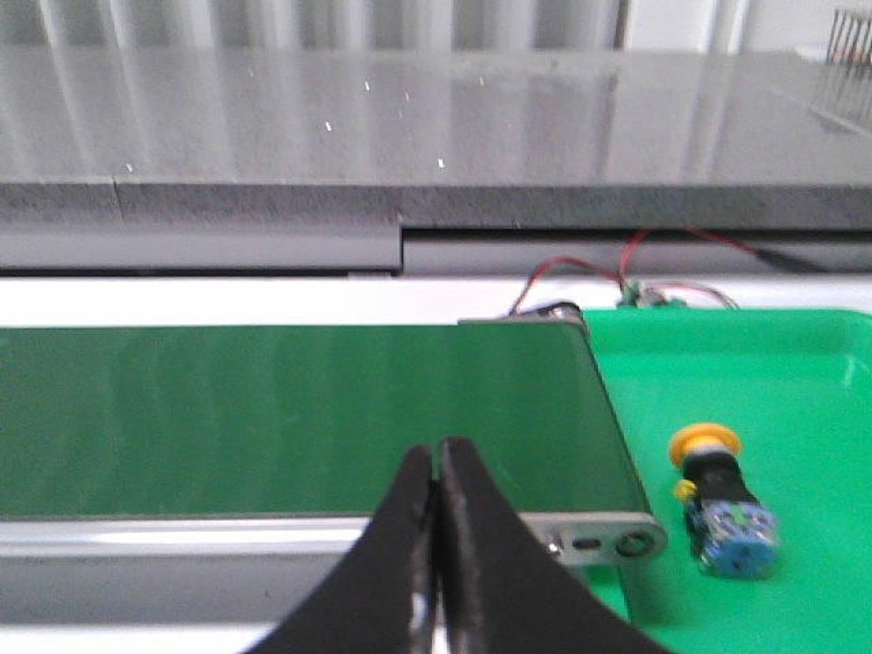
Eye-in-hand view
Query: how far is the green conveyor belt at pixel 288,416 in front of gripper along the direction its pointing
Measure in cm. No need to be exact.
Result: Roughly 19 centimeters.
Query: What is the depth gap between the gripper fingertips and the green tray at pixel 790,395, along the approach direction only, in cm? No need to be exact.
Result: Roughly 31 centimeters.
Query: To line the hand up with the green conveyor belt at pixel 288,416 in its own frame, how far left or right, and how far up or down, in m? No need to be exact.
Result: Left: 0.08 meters and down: 0.09 meters.
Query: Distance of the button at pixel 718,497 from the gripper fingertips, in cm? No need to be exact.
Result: Roughly 27 centimeters.
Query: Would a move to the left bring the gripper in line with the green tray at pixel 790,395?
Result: No.
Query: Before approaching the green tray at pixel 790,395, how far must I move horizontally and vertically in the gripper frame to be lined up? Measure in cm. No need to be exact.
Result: Right: 23 centimeters and down: 14 centimeters.
